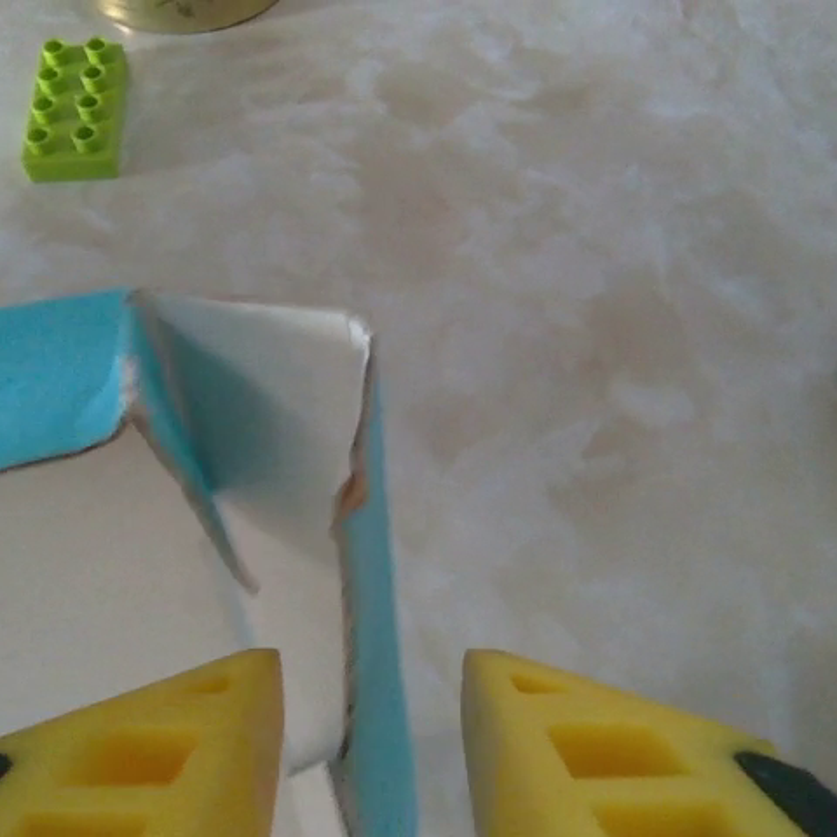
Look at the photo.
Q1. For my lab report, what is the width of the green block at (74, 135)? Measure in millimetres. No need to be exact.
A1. 32 millimetres

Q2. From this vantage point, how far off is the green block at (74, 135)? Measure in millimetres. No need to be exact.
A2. 240 millimetres

